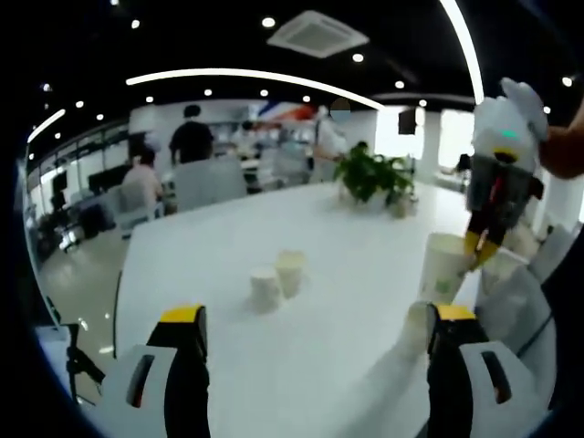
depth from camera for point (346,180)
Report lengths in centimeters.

90.6

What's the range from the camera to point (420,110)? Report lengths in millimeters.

4186

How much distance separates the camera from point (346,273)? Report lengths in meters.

0.479

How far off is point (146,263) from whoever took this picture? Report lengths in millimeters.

450

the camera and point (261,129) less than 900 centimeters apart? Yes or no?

yes

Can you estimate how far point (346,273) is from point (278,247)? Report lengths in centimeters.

22.5

